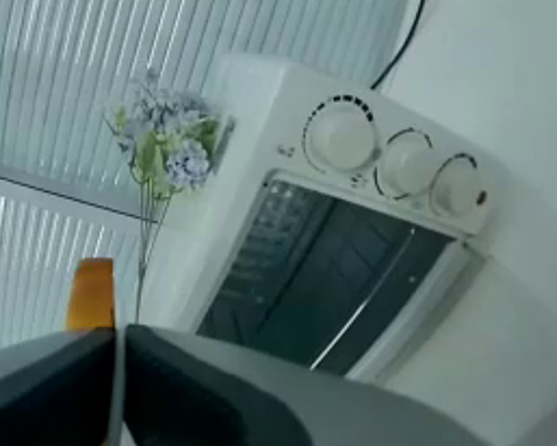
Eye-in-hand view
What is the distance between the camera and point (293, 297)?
~45.9 cm.

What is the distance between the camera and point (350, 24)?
~41.3 cm.

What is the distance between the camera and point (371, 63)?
~44.8 cm.

